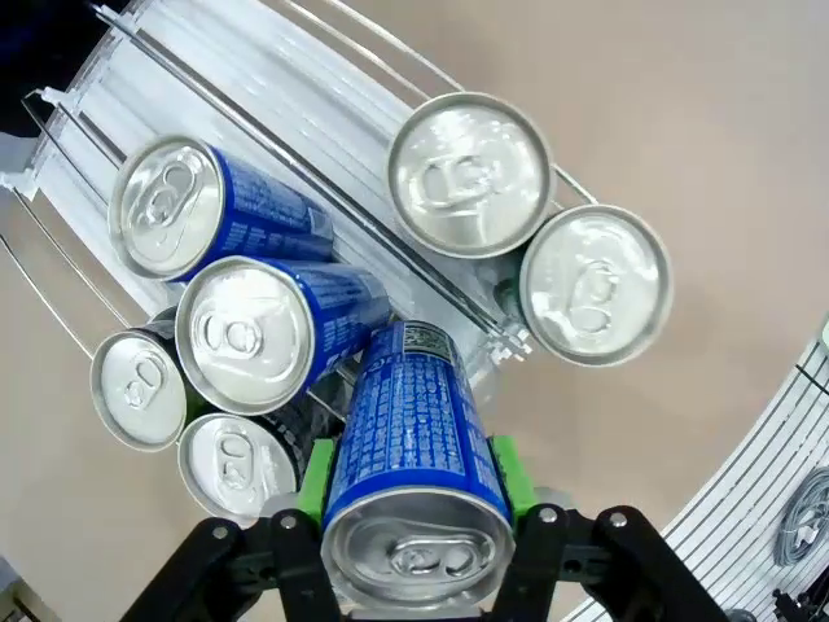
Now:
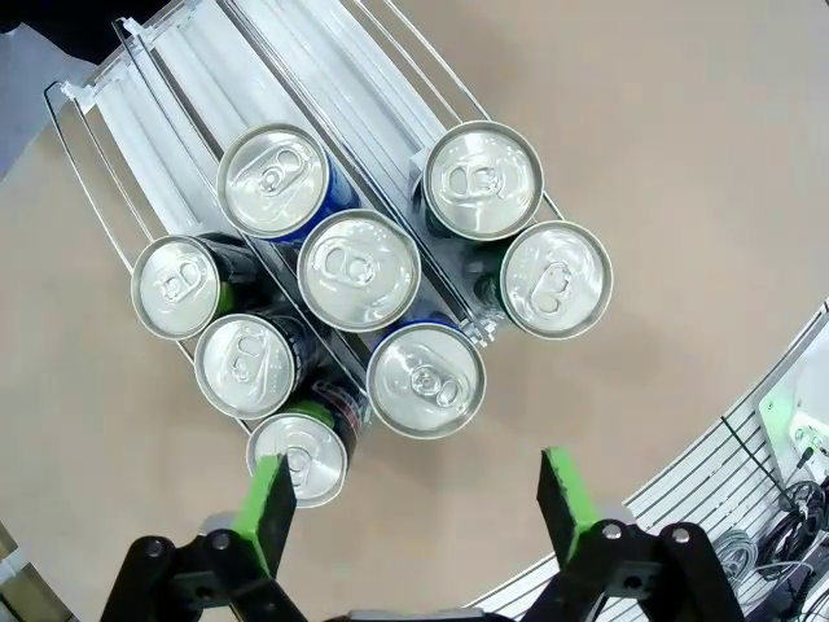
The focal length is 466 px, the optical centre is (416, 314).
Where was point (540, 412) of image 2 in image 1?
[600, 413]
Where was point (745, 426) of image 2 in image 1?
[811, 360]
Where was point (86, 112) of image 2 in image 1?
[31, 199]
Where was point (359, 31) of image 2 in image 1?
[291, 30]
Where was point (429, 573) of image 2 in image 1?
hidden
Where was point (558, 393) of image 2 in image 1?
[616, 387]
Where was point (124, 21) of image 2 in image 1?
[41, 93]
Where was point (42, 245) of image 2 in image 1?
[25, 348]
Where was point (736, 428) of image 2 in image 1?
[804, 366]
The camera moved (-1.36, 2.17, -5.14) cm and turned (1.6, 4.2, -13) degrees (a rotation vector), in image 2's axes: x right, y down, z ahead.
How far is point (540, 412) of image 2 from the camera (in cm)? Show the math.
Match in image 1: (600, 413)
Lens distortion: too large to triangulate
Depth by eye ≈ 34.8 cm
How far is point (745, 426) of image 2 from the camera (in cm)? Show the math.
Match in image 1: (811, 360)
Lens distortion: too large to triangulate
Depth by eye ≈ 49.6 cm
